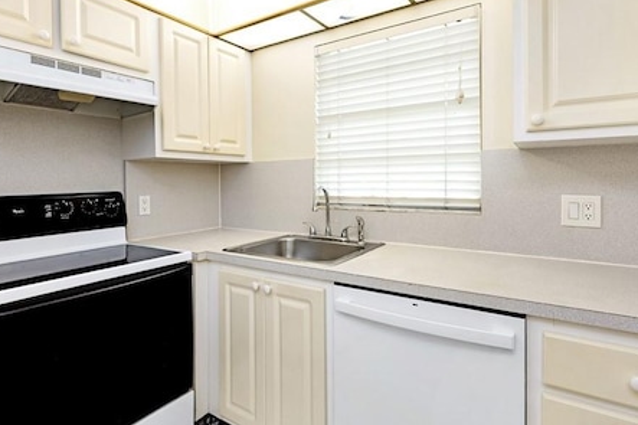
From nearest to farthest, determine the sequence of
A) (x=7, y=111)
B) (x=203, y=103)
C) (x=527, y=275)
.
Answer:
(x=527, y=275) → (x=7, y=111) → (x=203, y=103)

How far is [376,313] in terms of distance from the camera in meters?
1.27

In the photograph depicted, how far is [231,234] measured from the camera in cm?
237

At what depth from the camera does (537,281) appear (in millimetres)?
1201

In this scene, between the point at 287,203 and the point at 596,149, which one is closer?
the point at 596,149

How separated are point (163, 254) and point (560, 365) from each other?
1558 mm

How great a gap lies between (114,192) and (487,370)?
194cm

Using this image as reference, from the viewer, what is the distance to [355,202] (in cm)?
206

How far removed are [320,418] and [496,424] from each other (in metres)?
0.67

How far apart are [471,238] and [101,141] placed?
1.96 meters

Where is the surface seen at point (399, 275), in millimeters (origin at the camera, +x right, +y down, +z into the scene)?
(290, 219, 1299)

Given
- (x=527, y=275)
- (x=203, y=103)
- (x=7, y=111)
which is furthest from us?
(x=203, y=103)

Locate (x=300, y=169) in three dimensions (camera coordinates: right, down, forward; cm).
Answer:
(-12, -28, 222)

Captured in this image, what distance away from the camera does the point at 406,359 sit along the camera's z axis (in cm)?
125

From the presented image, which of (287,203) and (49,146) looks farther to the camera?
(287,203)

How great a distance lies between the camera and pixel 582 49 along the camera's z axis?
1078mm

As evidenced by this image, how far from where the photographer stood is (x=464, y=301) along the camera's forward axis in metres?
1.13

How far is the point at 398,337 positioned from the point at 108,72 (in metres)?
1.64

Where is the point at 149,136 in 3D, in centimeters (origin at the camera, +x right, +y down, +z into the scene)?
(-89, -41, 184)

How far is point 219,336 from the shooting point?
5.94 ft

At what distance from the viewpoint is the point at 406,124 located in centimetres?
184

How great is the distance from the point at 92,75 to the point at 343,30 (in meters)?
1.29

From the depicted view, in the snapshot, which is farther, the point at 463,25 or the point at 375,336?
the point at 463,25
